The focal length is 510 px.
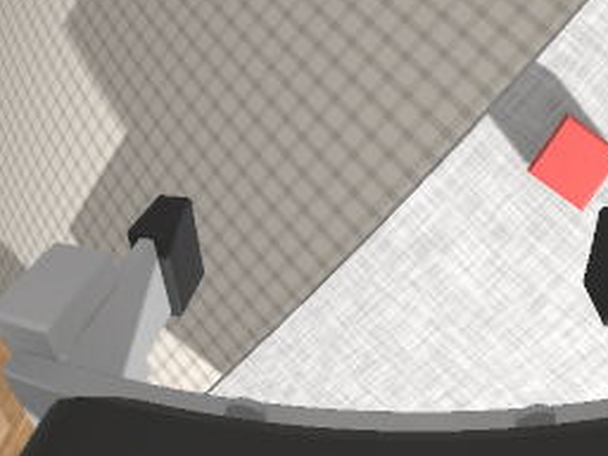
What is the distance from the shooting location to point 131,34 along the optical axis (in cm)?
113.5

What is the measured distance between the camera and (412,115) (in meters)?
0.851

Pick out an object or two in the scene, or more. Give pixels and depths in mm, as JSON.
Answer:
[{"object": "block", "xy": [575, 162], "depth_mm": 148}]

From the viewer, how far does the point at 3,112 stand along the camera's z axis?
1459mm

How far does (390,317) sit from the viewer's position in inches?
8.42

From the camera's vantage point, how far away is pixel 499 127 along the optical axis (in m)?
0.180

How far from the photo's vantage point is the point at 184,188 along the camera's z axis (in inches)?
43.72

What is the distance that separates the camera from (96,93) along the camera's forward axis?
3.994ft

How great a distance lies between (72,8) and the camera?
1.241 meters
